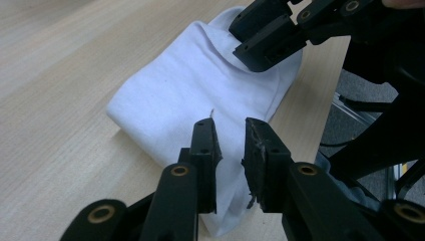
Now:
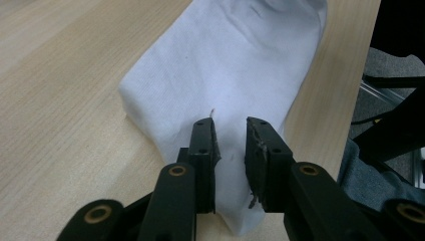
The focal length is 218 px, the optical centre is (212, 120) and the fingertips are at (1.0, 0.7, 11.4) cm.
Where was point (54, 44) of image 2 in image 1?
[71, 60]
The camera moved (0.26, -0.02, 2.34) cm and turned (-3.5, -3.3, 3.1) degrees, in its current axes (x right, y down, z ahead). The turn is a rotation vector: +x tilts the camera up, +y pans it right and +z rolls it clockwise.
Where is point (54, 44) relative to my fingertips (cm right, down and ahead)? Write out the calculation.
In image 1: (71, 60)
Lens distortion: small
Corrected for the turn = (71, 60) rotated by (3.5, 3.3, -3.1) degrees = (83, 55)
Shift in x = 83 - 54 = 29 px
Pixels from centre = 83 - 212 = -129 px
Depth = (focal length * move right - pixels from centre * move ahead) / shift = (218 * 0.26 - (-129) * 2.34) / 29 = (56.68 - (-301.86)) / 29 = 358.54 / 29 = 12.4 cm
Right of the camera = (x - centre x) * depth / focal length = (54 - 212) * 12.4 / 218 = -9.0 cm
Down from the camera = (y - centre y) * depth / focal length = (44 - 120) * 12.4 / 218 = -4.3 cm
Offset = (right, down, depth) - fingertips = (-9.0, -4.3, 12.4) - (1.0, 0.7, 11.4) = (-10.0, -5.0, 1.0) cm
If I closed now, would that point be between the fingertips? no
